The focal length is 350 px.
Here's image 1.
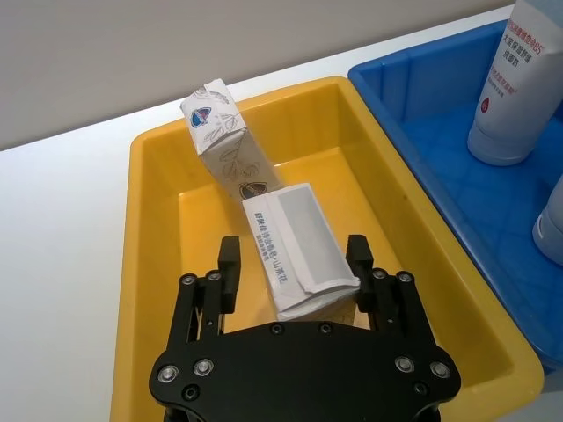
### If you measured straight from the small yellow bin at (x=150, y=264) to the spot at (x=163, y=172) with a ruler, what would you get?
4.2 inches.

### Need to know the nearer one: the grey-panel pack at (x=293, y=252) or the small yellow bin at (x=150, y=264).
The grey-panel pack.

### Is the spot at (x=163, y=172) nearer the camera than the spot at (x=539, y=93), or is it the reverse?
The spot at (x=539, y=93).

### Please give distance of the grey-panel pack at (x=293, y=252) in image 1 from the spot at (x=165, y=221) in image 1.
6.2 inches.

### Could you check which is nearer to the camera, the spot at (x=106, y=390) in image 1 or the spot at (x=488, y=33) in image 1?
The spot at (x=106, y=390) in image 1.

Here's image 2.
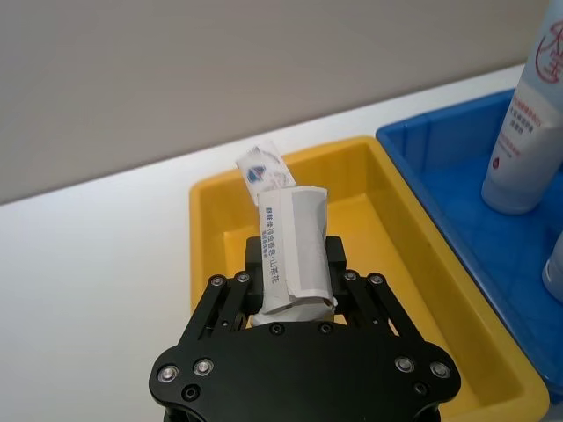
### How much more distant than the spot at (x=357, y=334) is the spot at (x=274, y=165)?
3.7 inches.

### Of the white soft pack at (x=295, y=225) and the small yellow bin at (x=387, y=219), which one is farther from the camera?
The small yellow bin.

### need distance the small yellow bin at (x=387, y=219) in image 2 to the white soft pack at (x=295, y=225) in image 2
7.5 inches.

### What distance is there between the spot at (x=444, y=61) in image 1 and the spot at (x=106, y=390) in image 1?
14.4 inches.

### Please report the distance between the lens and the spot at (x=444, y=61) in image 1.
11.5 inches.

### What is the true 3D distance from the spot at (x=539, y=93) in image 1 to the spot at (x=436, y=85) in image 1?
3.8 inches.

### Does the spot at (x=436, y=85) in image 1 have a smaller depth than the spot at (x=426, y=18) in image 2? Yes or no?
Yes.

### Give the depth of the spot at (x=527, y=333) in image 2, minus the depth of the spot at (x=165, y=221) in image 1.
-3.4 inches.

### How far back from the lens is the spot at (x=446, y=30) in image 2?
17.8 inches.

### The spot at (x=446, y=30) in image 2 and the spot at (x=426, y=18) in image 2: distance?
1.6 inches.

